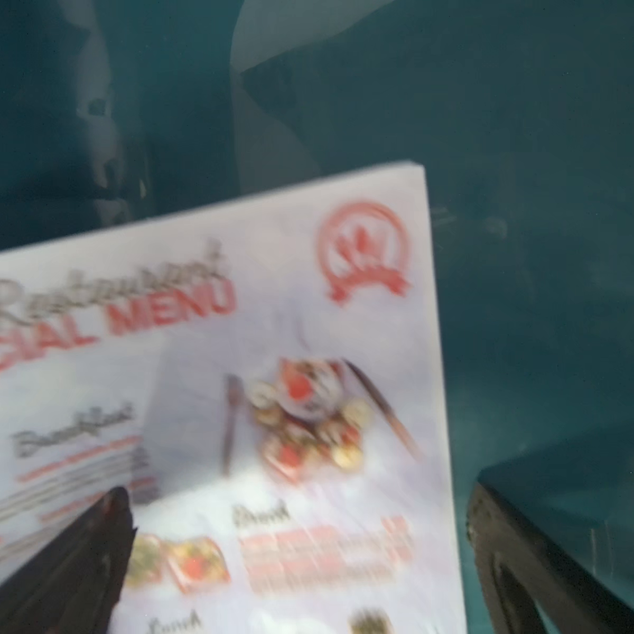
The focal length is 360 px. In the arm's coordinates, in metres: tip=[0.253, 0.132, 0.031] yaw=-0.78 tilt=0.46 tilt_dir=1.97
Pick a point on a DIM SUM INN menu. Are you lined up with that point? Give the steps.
DIM SUM INN menu: at (255, 291)
Going straight down, the gripper lands at: (306, 501)
Gap right in the picture ≈ -0.015 m
Gap up in the picture ≈ 0.052 m
Picture right, in the arm's axes = (cos(yaw), sin(yaw)) = (cos(-0.78), sin(-0.78)) = (0.711, -0.703)
Picture up, in the arm's axes = (-sin(yaw), cos(yaw)) = (0.703, 0.711)
Move = gap right · picture right + gap up · picture up = -0.015 · (0.711, -0.703) + 0.052 · (0.703, 0.711) = (0.026, 0.048) m
Goal = tip + move = (0.253, 0.132) + (0.026, 0.048) = (0.279, 0.180) m
Length of the move = √(0.026² + 0.048²) = 0.055 m
Lined up (within 0.02 m)? 0.055 ≥ 0.02, so no
